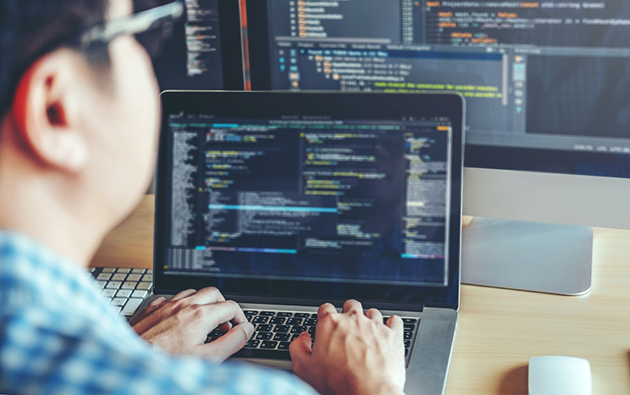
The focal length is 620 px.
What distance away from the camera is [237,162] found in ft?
2.63

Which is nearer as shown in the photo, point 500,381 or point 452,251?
point 500,381

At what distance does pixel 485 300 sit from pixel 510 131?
22cm

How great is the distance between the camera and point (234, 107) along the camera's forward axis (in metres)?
0.80

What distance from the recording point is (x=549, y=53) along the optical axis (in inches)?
29.5

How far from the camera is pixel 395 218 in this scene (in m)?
0.78

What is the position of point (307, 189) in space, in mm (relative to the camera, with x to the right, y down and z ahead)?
(-9, -10, 791)

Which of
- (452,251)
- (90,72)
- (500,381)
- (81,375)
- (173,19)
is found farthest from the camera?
(452,251)

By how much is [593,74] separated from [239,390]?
2.00ft

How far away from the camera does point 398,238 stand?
777mm

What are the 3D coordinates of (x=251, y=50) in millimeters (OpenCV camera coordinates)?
(-91, -210, 881)

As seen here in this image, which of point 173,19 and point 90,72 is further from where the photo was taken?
point 173,19

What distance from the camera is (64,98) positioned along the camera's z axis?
0.34 m

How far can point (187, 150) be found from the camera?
2.66ft

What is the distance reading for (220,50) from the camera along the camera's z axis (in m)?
0.91

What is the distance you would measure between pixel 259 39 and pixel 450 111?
0.96 feet

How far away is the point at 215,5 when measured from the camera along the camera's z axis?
0.88 meters

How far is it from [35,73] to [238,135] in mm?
469

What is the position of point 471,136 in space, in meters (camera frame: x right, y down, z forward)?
(0.21, -0.08, 0.82)

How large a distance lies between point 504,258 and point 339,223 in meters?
0.26

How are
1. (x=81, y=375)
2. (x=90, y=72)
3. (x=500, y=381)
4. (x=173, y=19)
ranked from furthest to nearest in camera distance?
(x=500, y=381) → (x=173, y=19) → (x=90, y=72) → (x=81, y=375)

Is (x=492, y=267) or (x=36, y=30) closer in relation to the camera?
(x=36, y=30)

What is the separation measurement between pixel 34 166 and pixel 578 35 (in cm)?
63
